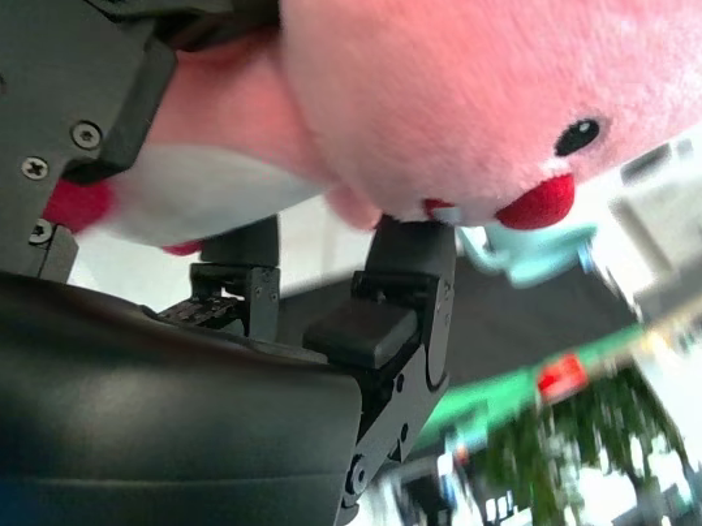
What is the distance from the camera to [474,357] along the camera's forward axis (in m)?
0.850

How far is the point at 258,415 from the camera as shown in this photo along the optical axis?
0.072 meters

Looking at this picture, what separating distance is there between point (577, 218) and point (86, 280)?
0.345 metres

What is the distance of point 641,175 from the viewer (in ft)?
1.858

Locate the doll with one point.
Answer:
[502,82]

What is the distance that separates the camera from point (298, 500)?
7.8cm

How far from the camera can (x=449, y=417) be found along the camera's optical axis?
0.997m

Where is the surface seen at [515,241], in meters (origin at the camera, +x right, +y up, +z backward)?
(0.118, 0.015, -0.363)

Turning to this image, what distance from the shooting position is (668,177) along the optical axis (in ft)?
2.001

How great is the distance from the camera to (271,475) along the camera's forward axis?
74mm

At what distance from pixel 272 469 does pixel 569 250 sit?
374 mm

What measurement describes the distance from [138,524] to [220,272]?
0.093m

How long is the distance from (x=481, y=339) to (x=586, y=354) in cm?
23.6

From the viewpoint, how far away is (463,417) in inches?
41.80

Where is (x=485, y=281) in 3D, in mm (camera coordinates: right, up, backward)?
(238, -33, -901)
